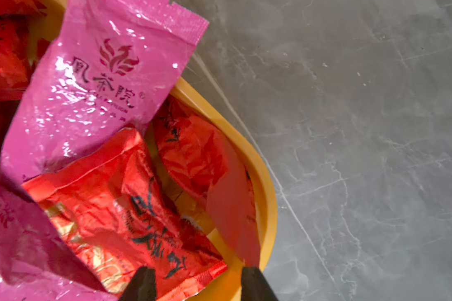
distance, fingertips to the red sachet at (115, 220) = 2 in
